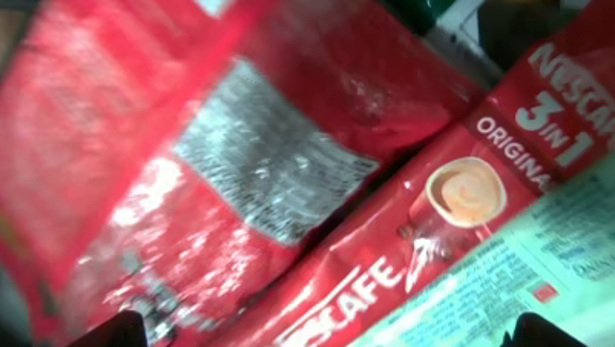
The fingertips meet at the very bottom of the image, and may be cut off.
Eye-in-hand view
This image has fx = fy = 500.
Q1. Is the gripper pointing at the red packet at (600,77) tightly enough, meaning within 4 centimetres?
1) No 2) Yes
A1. 1)

